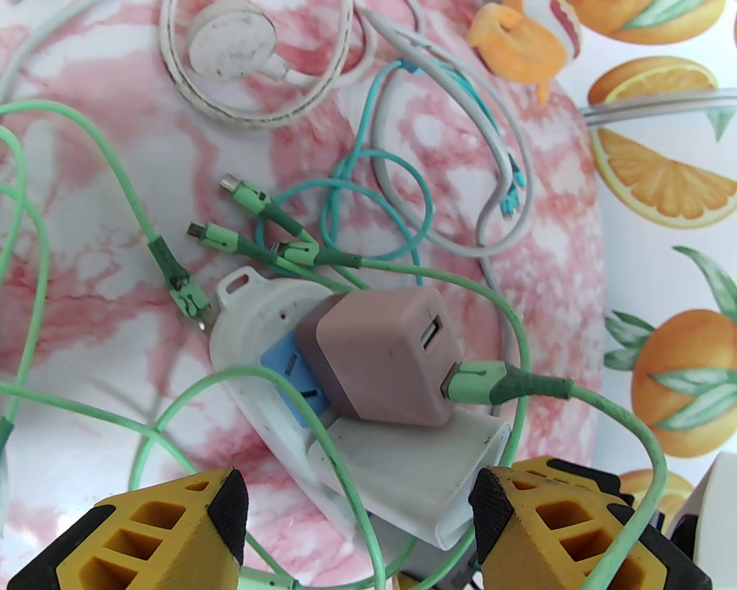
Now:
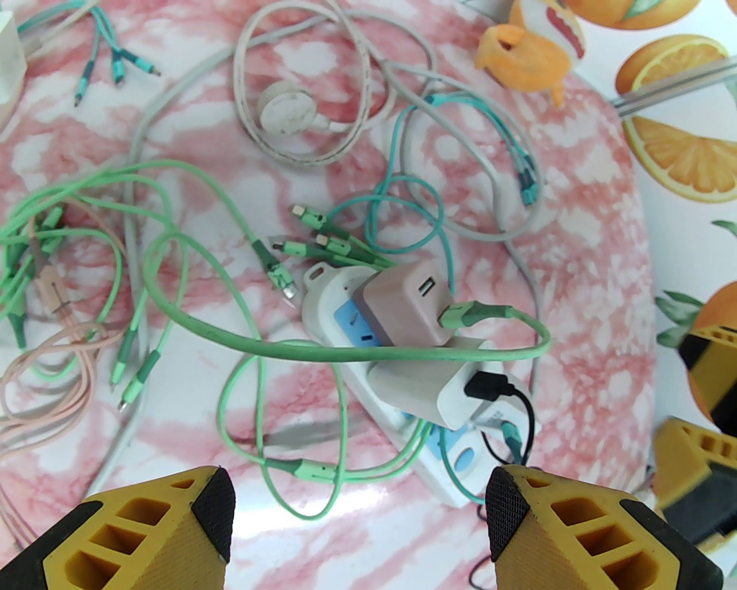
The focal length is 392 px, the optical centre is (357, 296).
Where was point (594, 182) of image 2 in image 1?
[565, 192]
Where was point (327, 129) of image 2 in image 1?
[282, 78]
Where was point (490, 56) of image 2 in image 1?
[487, 34]
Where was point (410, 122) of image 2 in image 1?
[387, 90]
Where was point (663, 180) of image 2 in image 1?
[624, 197]
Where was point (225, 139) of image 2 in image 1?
[134, 77]
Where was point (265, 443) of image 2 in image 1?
hidden
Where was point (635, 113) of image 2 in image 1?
[602, 126]
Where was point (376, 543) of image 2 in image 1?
out of view
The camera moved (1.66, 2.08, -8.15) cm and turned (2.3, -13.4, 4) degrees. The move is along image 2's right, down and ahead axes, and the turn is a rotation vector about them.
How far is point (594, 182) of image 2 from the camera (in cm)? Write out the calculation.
Same point in image 1: (565, 192)
Lens distortion: too large to triangulate
Depth by eye ≈ 43.0 cm
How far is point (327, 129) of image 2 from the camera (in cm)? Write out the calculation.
Same point in image 1: (282, 78)
Lens distortion: too large to triangulate
Depth by eye ≈ 23.9 cm
